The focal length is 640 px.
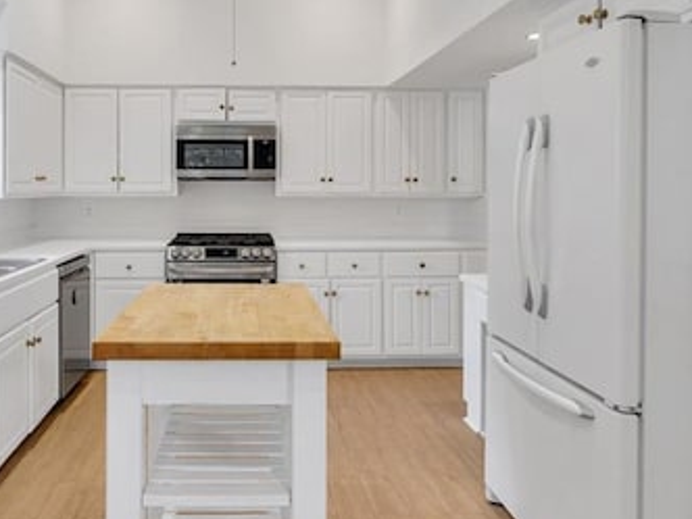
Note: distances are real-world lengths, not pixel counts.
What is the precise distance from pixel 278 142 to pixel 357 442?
7.67ft

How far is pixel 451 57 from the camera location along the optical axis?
3.85 metres

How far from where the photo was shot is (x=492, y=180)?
2.71m

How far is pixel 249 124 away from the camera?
4.75 meters

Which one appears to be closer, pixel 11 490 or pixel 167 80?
pixel 11 490

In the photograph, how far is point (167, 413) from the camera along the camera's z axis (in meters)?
2.35

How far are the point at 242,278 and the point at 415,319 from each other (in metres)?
1.31

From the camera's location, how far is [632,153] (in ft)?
6.09

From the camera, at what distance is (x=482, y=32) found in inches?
126

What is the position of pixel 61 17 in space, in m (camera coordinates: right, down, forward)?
(-2.11, -1.79, 4.39)

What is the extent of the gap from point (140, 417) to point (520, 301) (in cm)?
141

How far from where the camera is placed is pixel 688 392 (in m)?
1.92

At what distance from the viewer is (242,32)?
15.8ft

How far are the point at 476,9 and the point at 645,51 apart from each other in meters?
1.38

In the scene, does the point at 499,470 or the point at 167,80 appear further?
the point at 167,80

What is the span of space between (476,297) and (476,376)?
1.38ft

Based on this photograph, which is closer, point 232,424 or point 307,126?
point 232,424

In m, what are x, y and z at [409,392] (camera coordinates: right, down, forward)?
(0.39, 0.85, 4.40)

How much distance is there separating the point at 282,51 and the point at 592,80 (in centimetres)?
334

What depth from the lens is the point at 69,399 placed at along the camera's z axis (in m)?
3.94

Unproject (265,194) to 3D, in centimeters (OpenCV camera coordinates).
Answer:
(-67, -54, 522)

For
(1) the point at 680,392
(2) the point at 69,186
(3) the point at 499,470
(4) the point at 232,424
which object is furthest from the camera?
(2) the point at 69,186

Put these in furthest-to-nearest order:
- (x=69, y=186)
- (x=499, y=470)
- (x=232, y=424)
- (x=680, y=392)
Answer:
(x=69, y=186)
(x=499, y=470)
(x=232, y=424)
(x=680, y=392)
